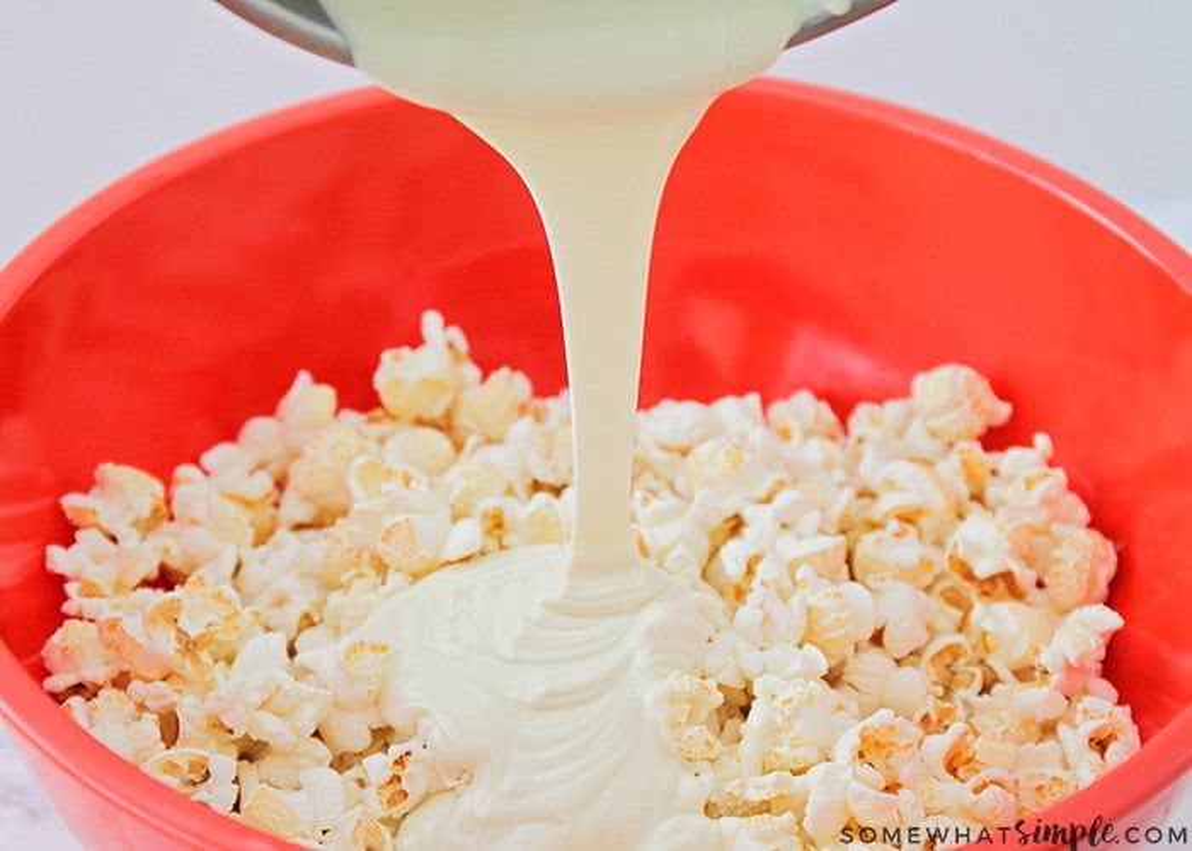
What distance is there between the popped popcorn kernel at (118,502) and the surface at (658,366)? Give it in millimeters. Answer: approx. 149 mm
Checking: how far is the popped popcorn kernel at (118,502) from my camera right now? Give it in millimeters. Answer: approx. 585 mm
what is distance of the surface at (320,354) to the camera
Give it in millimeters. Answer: approx. 639 mm
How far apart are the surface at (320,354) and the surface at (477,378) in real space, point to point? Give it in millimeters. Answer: approx. 41 mm
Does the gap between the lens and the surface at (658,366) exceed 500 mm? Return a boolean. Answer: true
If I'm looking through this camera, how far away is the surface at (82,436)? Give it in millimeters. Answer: approx. 587 mm
